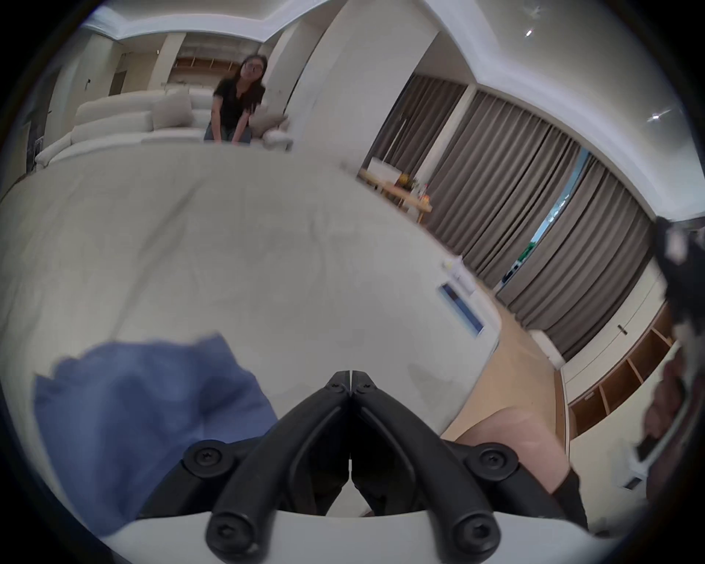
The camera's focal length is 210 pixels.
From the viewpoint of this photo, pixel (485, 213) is 2.38 metres away.
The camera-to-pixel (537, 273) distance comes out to 2.05 metres.
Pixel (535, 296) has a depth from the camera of 2.13 metres.
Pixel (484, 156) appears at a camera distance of 2.17 metres.
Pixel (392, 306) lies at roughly 0.34 metres from the camera.
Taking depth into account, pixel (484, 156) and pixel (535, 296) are 2.05 metres apart.
